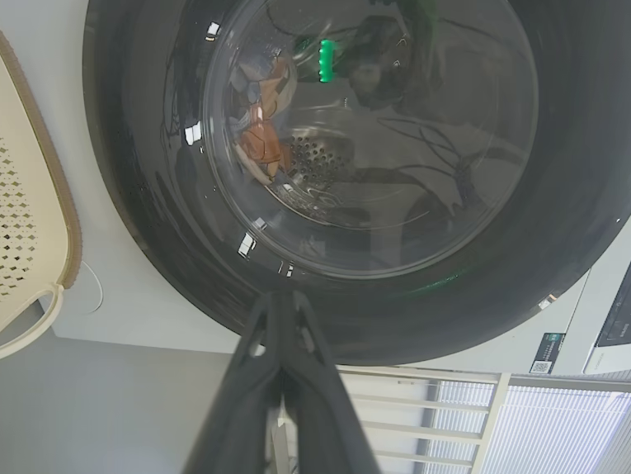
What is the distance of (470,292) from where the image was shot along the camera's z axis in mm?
399

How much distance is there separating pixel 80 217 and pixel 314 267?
0.276 meters

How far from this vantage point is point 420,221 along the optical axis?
0.409 meters

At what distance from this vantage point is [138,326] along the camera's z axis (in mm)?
522

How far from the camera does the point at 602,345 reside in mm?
481

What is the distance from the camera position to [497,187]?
0.377 metres

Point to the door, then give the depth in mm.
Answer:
(589,149), 332 mm

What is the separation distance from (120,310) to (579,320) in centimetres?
55.1

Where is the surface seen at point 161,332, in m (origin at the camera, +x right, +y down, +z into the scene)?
(-0.204, 0.127, 0.524)

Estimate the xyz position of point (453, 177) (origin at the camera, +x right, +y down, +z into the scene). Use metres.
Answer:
(0.131, -0.056, 0.389)

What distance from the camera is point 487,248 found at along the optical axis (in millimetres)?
388

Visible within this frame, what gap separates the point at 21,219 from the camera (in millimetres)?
407

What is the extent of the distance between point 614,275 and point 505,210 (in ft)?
0.516

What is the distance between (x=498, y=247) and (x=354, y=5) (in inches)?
10.03

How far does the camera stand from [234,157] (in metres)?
0.407
